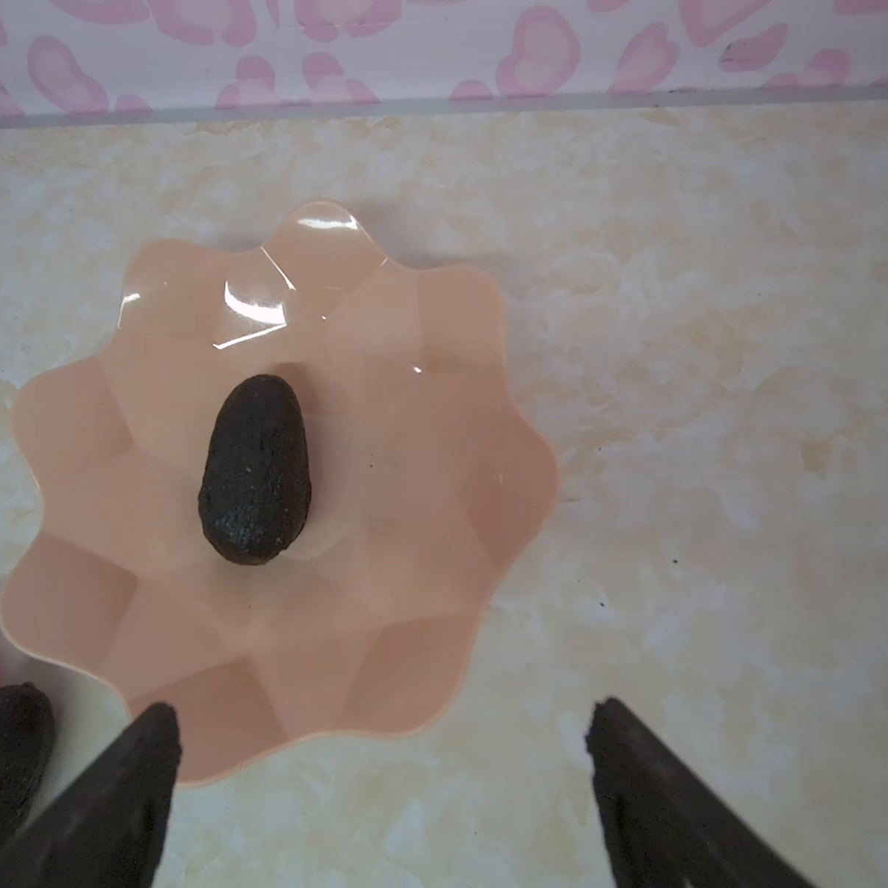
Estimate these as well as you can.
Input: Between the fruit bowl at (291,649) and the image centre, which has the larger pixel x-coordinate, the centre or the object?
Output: the centre
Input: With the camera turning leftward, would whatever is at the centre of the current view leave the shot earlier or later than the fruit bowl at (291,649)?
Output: earlier
